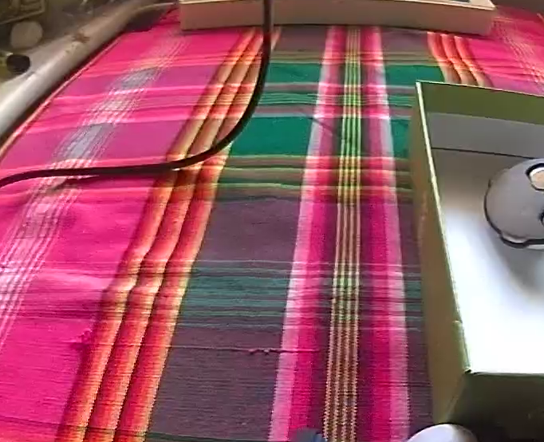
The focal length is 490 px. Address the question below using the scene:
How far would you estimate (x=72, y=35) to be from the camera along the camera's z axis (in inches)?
16.83

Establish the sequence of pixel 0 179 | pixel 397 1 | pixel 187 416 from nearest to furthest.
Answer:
pixel 187 416 < pixel 0 179 < pixel 397 1

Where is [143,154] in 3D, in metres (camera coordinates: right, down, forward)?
(-0.064, -0.034, 0.234)

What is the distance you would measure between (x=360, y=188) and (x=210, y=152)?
2.62 inches

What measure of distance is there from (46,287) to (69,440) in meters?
0.066

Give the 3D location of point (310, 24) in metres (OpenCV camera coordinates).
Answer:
(0.023, -0.158, 0.373)

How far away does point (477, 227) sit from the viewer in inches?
6.92

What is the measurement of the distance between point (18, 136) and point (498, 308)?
0.279 m

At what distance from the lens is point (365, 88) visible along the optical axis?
0.273 m

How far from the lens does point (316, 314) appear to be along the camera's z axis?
15.4 cm

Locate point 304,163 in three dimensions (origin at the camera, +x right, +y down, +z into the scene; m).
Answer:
(0.014, -0.026, 0.217)

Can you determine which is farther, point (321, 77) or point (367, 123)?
point (321, 77)

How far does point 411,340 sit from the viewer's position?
0.468 feet

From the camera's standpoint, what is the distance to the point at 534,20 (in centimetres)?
40.8

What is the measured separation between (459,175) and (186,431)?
0.150 meters

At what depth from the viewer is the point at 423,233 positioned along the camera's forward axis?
15.6 centimetres

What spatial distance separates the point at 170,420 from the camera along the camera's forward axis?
0.131 m

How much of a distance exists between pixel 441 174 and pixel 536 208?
0.051 m

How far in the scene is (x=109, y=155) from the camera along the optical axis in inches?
9.39

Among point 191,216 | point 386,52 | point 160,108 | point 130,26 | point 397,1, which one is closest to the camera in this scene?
point 191,216

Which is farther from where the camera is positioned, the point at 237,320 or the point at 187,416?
the point at 237,320

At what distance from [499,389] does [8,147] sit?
28.6 cm

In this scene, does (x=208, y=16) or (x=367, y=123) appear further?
(x=208, y=16)
